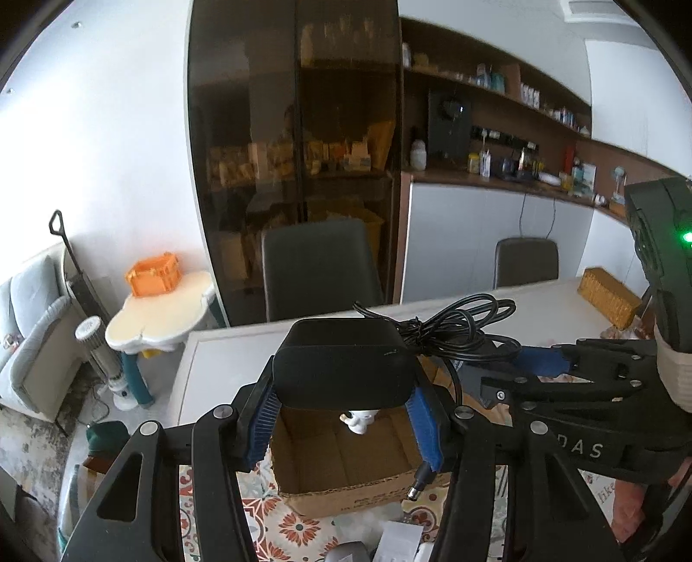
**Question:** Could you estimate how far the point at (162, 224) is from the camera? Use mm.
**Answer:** 1201 millimeters

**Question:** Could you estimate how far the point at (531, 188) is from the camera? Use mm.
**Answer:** 1059 millimeters

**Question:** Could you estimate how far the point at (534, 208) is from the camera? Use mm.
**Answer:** 1067 millimeters

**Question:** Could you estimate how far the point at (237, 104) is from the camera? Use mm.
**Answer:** 772 millimeters

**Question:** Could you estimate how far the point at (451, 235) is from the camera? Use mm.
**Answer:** 1080 millimeters

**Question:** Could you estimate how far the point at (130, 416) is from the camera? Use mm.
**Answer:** 1013 millimeters

